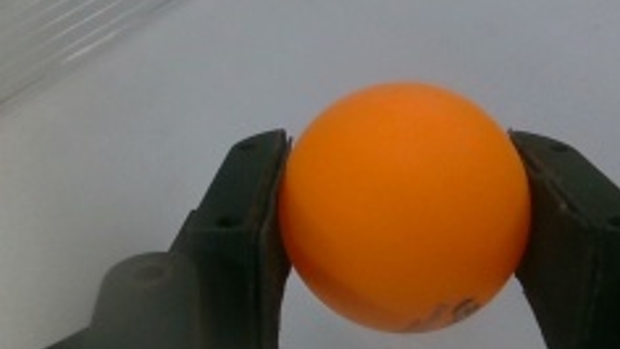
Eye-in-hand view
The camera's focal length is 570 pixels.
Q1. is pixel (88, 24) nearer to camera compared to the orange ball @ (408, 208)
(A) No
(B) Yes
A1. (A) No

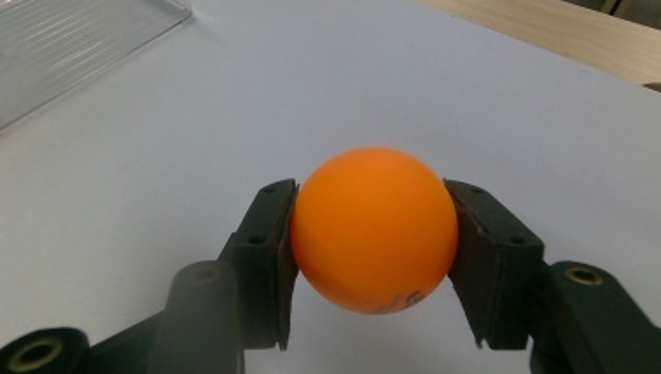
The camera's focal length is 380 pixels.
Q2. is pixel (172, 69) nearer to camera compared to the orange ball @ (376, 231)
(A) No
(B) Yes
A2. (A) No

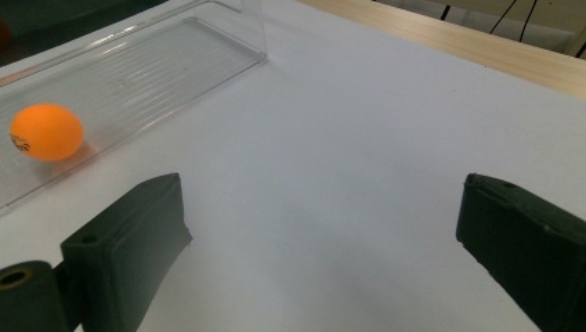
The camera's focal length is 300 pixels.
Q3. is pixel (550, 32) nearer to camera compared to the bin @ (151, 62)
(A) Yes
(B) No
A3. (B) No

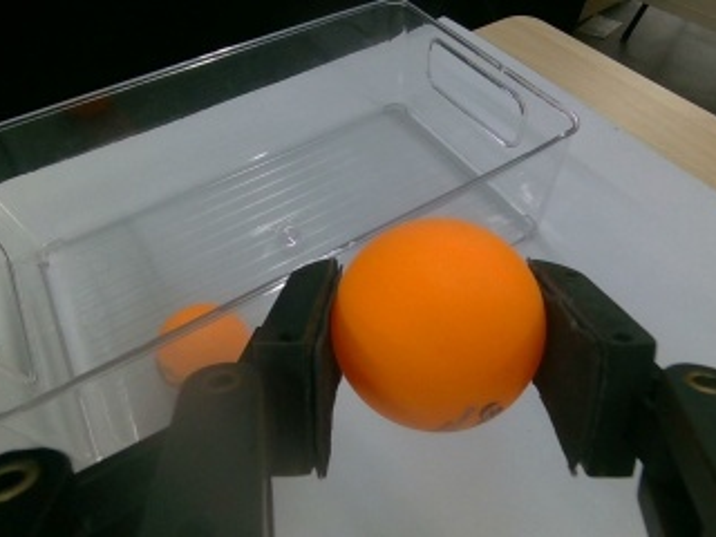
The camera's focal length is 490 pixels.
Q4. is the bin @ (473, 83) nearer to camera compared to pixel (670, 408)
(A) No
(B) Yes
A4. (A) No

